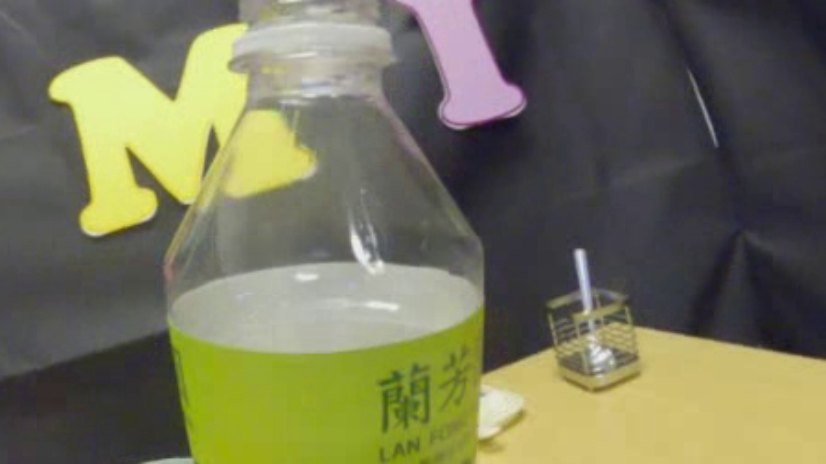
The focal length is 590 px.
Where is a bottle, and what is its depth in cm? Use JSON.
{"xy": [326, 264], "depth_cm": 9.7}
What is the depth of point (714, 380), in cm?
52.5
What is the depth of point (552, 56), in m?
0.854
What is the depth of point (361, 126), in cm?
10.7
